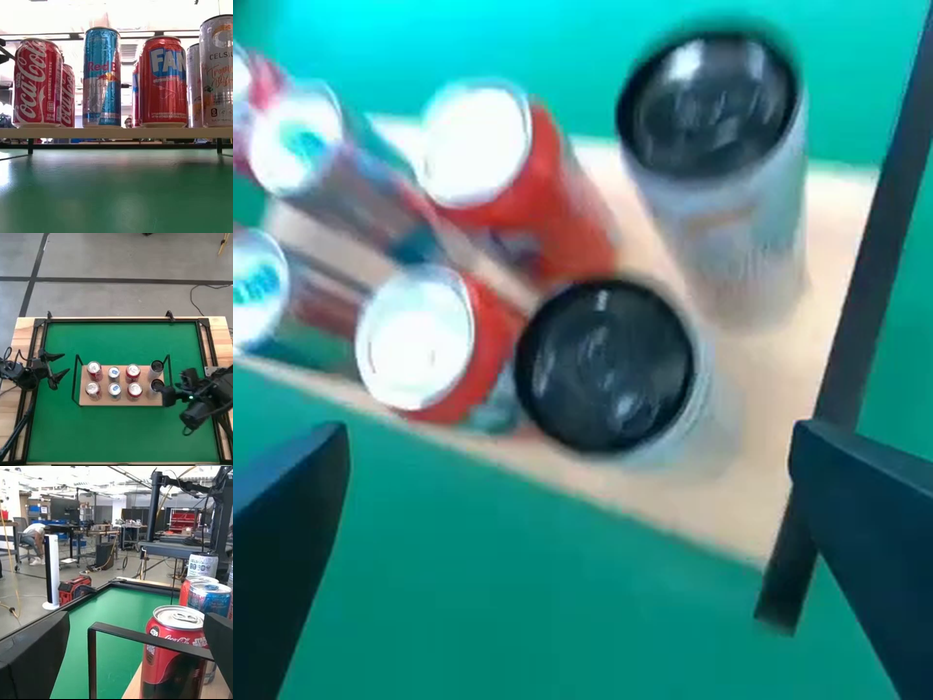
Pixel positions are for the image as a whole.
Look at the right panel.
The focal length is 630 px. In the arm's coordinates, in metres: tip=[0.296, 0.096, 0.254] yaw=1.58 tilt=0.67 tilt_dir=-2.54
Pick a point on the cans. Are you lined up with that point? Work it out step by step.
Cans: at (609, 370)
Spot straight below the gripper: (738, 464)
Gap right in the picture ≈ -0.016 m
Gap up in the picture ≈ 0.025 m
Picture right, in the arm's axes = (cos(yaw), sin(yaw)) = (cos(1.58), sin(1.58)) = (-0.009, 1.000)
Picture up, in the arm's axes = (-sin(yaw), cos(yaw)) = (-1.000, -0.009)
Move = gap right × picture right + gap up × picture up = -0.016 × (-0.009, 1.000) + 0.025 × (-1.000, -0.009) = (-0.025, -0.016) m
New position = tip + move = (0.296, 0.096) + (-0.025, -0.016) = (0.271, 0.080) m
Distance to move = √((-0.025)² + (-0.016)²) = 0.030 m
Lined up (within 0.02 m)? 0.030 ≥ 0.02, so no
